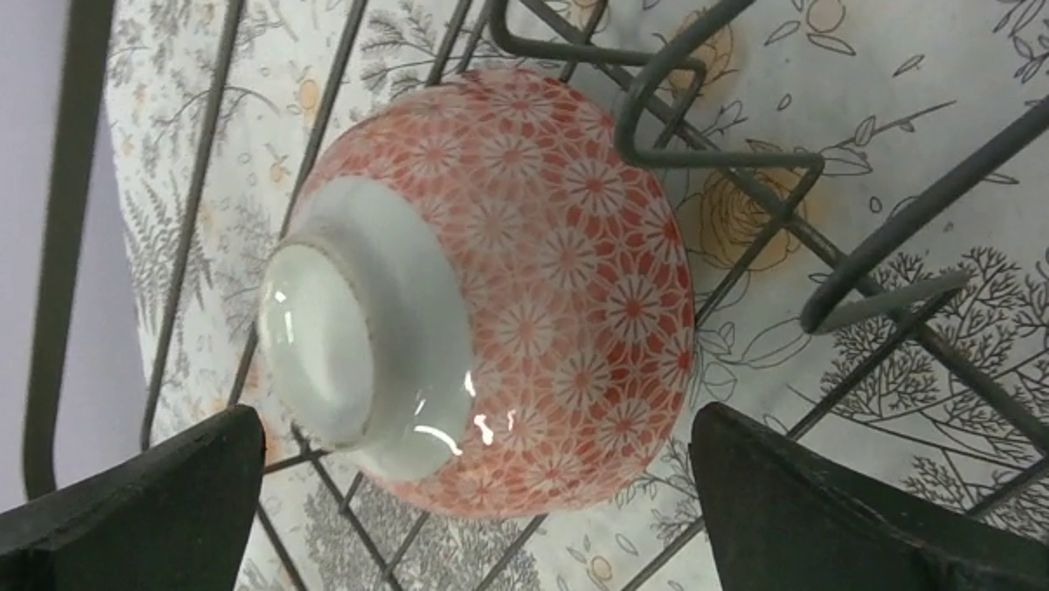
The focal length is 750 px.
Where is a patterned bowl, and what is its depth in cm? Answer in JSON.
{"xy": [476, 299], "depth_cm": 14.6}
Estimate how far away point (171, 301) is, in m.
0.233
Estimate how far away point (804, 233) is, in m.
0.166
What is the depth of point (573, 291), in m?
0.146
